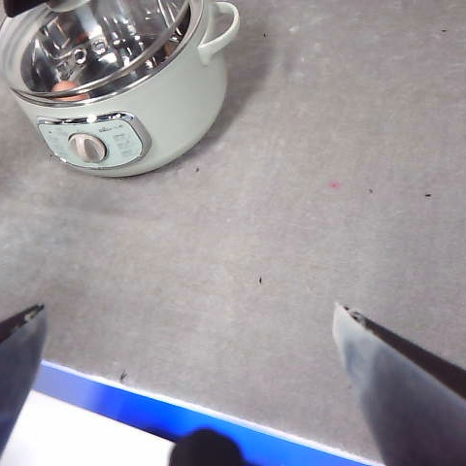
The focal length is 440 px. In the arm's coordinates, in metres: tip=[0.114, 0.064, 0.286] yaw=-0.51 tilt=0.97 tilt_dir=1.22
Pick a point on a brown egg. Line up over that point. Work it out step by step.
Brown egg: at (74, 99)
Where the gripper would land: (274, 445)
Offset right in the picture ≈ -0.155 m
Offset up in the picture ≈ 0.289 m
Picture right, in the arm's axes = (cos(yaw), sin(yaw)) = (cos(-0.51), sin(-0.51)) = (0.873, -0.488)
Picture up, in the arm's axes = (-sin(yaw), cos(yaw)) = (0.488, 0.873)
Move = offset right × picture right + offset up × picture up = -0.155 × (0.873, -0.488) + 0.289 × (0.488, 0.873) = (0.006, 0.328) m
Target = tip + move = (0.114, 0.064) + (0.006, 0.328) = (0.120, 0.392) m
Length of the move = √(0.006² + 0.328²) = 0.328 m
Lined up already (within 0.02 m)? 0.328 ≥ 0.02, so no
